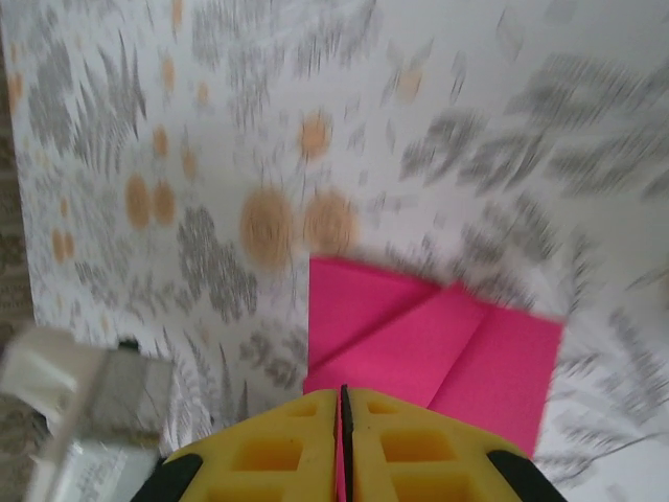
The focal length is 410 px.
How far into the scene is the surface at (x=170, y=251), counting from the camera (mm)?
270 mm
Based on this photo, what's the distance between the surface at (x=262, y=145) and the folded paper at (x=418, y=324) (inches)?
4.5 in
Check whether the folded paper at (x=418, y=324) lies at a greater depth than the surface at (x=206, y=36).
No
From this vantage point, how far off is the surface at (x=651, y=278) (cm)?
10.3 cm
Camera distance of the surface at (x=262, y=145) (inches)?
7.7 in
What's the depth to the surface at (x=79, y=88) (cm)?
34.6 cm
